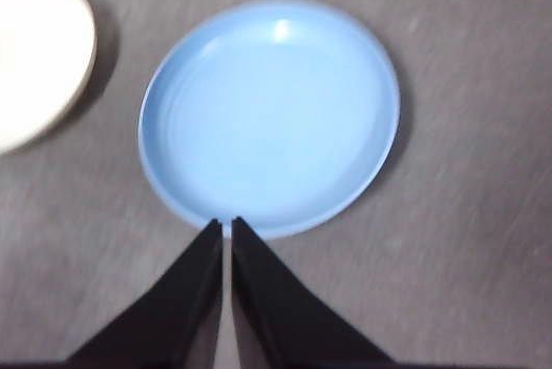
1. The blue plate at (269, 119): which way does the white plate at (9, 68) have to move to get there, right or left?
right
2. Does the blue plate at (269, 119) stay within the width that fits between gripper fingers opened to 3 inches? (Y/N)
N
